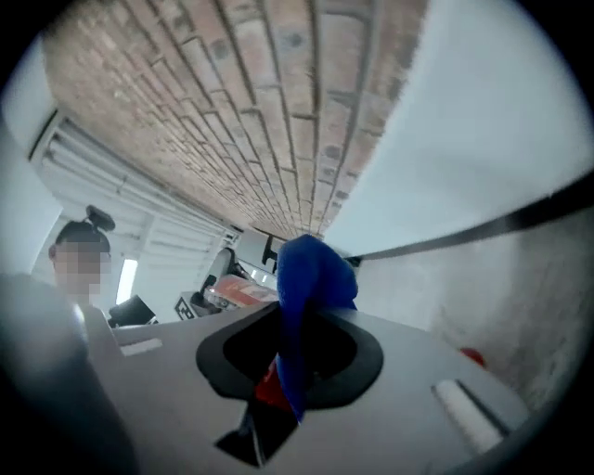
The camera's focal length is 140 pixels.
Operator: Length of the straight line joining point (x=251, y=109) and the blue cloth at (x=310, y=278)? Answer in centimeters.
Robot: 31.6cm
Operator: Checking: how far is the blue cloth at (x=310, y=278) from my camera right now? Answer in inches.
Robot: 3.9in
